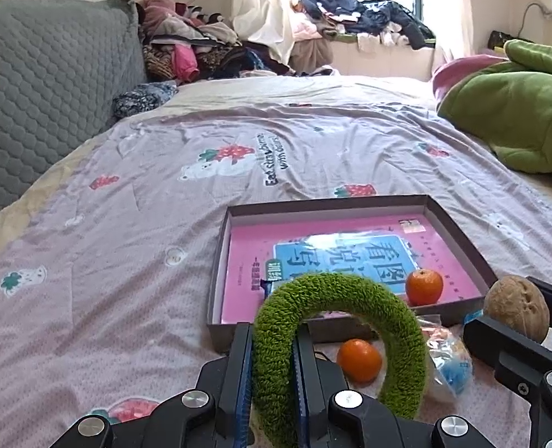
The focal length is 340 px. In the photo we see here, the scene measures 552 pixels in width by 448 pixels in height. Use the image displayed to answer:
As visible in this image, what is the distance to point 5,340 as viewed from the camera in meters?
0.283

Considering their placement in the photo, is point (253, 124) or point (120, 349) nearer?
point (120, 349)

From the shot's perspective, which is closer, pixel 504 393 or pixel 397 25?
pixel 504 393

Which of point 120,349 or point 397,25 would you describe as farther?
point 397,25

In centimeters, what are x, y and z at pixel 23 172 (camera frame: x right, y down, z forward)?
(-65.2, -14.6, 70.2)

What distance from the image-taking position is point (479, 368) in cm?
24.5

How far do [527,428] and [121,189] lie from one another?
2.256ft

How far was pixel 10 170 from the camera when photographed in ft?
2.136

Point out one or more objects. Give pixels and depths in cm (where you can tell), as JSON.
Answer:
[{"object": "fuzzy green ring", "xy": [397, 336]}, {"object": "walnut", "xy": [516, 308], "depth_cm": 10.5}, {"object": "pink strawberry-print sheet", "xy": [88, 264], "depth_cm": 41.0}, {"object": "pink book", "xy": [276, 253], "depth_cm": 42.5}, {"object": "shallow grey box", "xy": [460, 240], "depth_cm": 38.7}]

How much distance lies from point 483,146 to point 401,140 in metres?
0.232

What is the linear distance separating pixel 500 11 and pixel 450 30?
27.50 inches

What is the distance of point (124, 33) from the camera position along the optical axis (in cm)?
138.6

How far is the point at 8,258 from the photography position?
16.10 inches

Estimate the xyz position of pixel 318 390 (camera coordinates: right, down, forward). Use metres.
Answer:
(0.011, 0.043, 0.081)

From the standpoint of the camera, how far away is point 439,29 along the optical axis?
251.6 cm

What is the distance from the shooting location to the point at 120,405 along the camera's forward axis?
0.776 ft

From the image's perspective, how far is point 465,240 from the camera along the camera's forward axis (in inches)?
14.76

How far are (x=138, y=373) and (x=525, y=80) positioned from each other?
3.051 ft
